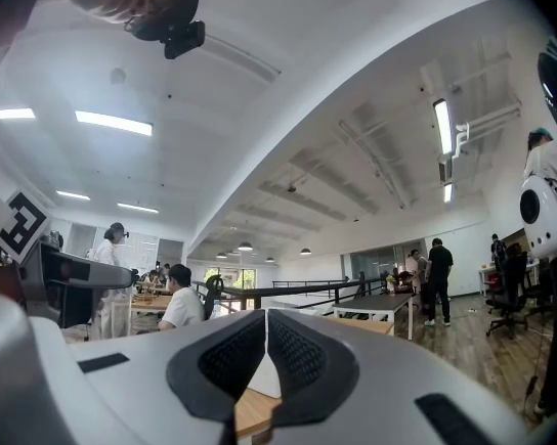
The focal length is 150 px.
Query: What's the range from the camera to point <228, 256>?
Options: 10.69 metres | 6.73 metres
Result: 6.73 metres
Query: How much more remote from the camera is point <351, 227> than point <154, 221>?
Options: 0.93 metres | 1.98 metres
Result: 1.98 metres
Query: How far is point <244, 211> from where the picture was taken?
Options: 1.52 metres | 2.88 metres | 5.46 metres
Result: 5.46 metres
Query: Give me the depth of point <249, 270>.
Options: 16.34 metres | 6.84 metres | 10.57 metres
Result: 6.84 metres
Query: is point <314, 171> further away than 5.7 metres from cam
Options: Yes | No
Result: No
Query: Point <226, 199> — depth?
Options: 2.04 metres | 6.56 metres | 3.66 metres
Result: 2.04 metres
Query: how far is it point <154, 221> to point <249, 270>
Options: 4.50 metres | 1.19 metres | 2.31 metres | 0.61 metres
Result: 4.50 metres
